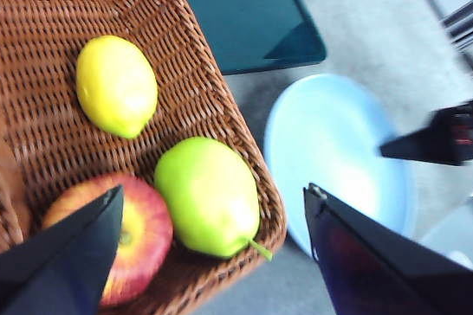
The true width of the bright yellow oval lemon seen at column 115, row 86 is 2 in.
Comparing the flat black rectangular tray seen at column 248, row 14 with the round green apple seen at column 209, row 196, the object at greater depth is the flat black rectangular tray.
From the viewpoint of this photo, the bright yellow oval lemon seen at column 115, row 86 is 11 in away.
